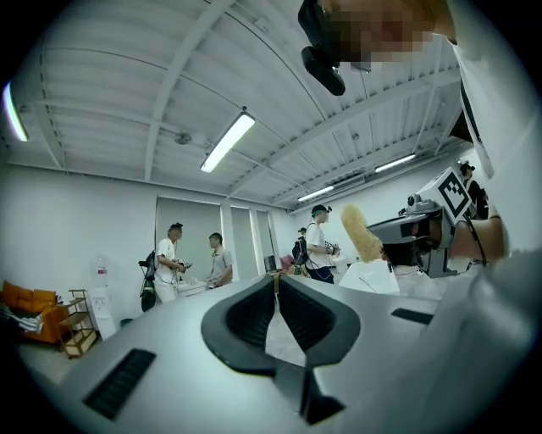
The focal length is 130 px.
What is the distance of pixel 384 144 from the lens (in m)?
2.125

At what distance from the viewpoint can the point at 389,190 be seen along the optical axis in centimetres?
306.3

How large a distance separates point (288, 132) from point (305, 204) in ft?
10.572

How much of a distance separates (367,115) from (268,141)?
5.637 ft

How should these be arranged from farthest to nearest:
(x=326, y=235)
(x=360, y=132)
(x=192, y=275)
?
(x=326, y=235), (x=192, y=275), (x=360, y=132)

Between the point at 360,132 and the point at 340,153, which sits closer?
the point at 360,132

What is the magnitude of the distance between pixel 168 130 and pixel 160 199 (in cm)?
145.8

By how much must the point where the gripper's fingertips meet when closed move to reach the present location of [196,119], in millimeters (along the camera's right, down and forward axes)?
(-969, -1224, 1126)

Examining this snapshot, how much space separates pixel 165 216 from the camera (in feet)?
6.785

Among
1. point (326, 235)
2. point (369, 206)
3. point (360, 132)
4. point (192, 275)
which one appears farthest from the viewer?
point (326, 235)

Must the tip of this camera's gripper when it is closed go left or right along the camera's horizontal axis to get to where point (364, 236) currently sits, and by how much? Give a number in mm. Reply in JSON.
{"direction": "right", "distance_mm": 128}

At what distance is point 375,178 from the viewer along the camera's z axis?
3.194 metres

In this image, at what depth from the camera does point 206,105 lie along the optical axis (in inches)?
43.25

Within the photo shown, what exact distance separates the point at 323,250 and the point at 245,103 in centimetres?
202.0

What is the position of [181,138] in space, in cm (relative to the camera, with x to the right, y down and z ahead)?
(-99.3, -81.5, 109.1)

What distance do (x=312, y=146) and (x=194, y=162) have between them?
2.180 meters

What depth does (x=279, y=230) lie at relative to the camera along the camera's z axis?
15.064 feet

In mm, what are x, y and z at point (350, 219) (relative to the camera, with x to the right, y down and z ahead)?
(119, 9, 177)

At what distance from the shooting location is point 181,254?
6.971ft

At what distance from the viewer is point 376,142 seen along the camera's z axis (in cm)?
209.7

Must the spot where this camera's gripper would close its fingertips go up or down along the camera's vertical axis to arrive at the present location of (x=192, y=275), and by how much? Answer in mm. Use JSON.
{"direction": "down", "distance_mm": 1192}

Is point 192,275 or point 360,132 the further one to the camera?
point 192,275

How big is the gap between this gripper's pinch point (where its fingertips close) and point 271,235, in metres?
4.297

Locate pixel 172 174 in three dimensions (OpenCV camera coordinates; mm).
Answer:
(-1964, -765, 2050)

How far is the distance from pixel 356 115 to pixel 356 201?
308.0 centimetres

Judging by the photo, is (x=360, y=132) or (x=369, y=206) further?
(x=369, y=206)

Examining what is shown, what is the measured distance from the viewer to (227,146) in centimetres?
144.2
